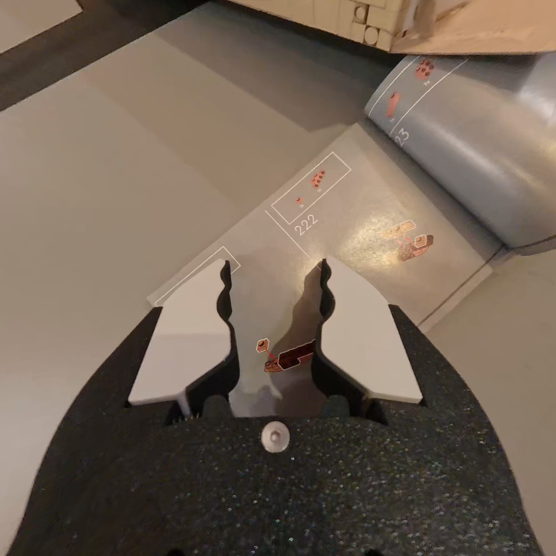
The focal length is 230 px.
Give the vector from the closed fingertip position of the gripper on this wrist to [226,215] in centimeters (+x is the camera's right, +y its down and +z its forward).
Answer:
(-3.3, -3.2, 1.1)

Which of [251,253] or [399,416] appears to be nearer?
[399,416]

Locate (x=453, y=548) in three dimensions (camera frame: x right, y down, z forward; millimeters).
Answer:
(27, 43, 37)

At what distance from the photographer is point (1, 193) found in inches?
6.27

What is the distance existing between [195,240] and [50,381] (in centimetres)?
12.0

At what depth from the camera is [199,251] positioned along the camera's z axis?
0.152 m

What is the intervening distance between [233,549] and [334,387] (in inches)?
1.68

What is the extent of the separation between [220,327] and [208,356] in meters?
0.012

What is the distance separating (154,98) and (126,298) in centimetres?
14.6

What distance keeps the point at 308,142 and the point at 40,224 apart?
7.45 inches

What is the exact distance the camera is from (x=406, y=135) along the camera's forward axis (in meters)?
0.147

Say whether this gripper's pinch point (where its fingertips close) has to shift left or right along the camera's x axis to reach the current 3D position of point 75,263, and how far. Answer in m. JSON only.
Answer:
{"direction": "left", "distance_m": 0.130}

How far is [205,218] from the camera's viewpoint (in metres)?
0.155

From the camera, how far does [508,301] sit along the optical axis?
0.144 m

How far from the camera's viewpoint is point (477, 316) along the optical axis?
14.2cm

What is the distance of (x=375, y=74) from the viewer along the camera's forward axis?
17.0 centimetres

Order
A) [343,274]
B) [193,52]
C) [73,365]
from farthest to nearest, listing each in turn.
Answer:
1. [193,52]
2. [73,365]
3. [343,274]

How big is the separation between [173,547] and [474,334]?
0.171 meters

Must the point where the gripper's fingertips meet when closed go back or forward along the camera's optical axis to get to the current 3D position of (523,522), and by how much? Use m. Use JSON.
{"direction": "back", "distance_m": 0.102}

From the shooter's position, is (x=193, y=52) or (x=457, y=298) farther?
(x=193, y=52)

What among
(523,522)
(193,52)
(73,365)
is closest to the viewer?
(523,522)

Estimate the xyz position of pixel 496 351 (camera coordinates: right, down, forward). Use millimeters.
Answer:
(130, 44, 139)

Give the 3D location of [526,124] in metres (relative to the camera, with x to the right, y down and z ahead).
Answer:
(0.126, -0.078, 0.118)

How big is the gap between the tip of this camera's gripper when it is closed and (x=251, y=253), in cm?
1.9

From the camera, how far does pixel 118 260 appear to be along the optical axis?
0.151 m

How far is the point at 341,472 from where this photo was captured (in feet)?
0.146

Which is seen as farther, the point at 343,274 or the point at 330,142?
the point at 330,142
